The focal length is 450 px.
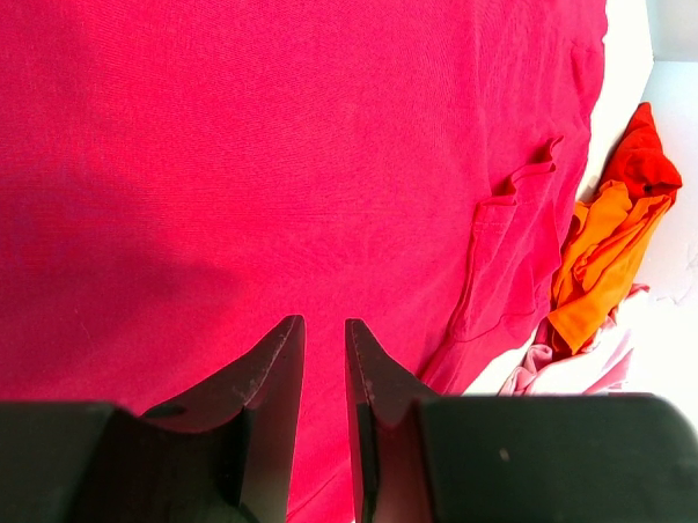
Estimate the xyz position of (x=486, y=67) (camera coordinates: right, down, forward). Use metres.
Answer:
(0.083, -0.117, 0.276)

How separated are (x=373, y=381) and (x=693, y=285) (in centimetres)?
80.4

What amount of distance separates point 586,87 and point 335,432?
392 millimetres

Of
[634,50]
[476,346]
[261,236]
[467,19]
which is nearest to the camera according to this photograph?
[261,236]

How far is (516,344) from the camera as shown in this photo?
0.498m

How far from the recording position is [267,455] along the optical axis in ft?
0.311

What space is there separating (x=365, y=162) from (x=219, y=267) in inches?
3.43

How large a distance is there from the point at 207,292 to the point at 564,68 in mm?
364

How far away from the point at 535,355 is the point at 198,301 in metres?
0.572

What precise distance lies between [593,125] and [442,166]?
355mm

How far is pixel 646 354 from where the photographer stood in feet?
2.400

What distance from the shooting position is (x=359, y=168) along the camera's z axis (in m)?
0.210

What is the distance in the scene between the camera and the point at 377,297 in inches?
10.16

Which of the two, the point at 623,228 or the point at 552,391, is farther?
the point at 552,391

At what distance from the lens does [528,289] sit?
0.457m

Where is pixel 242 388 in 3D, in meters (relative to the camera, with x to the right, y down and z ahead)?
(-0.021, 0.025, 0.086)

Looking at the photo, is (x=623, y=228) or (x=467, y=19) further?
(x=623, y=228)

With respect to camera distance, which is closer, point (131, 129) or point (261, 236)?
point (131, 129)

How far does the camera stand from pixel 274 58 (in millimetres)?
156

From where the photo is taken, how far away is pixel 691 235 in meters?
0.702

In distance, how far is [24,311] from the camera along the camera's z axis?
118 millimetres

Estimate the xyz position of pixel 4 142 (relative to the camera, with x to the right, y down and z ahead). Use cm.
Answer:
(-8.1, -2.8, 10.4)

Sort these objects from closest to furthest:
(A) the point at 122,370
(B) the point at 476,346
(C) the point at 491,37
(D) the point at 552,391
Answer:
(A) the point at 122,370 < (C) the point at 491,37 < (B) the point at 476,346 < (D) the point at 552,391
